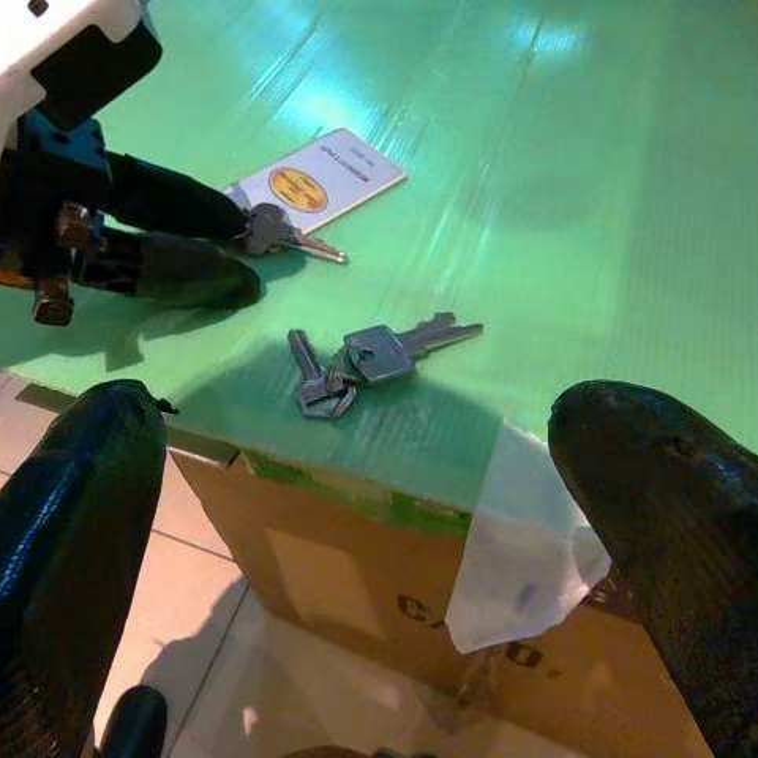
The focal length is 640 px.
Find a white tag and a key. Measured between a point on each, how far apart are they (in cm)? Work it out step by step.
White tag: pixel (329, 177), depth ~ 29.7 cm
Key: pixel (381, 354), depth ~ 22.1 cm
Offset across the image ~ 8.8 cm
Depth offset = 29.7 - 22.1 = 7.6 cm
Distance = sqrt(offset across the image**2 + depth offset**2) = sqrt(8.8**2 + 7.6**2) = 11.6 cm
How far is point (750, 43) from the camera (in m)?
0.326
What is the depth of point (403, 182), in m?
0.289
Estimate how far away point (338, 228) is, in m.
0.274
